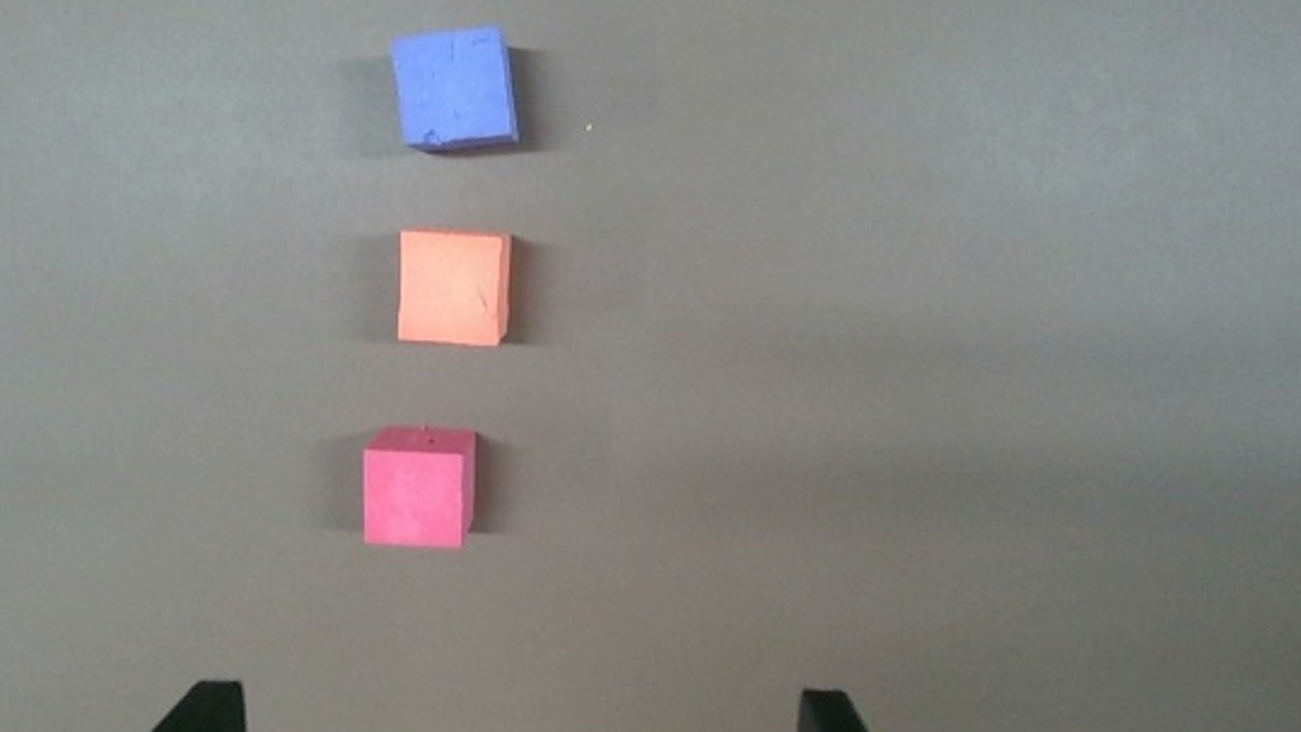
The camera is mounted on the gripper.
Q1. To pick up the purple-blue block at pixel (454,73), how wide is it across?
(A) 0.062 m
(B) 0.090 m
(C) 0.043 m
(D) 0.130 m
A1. A

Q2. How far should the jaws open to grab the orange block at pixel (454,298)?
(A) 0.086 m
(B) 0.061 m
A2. B

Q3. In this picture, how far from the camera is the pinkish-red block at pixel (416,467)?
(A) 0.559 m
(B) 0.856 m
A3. A

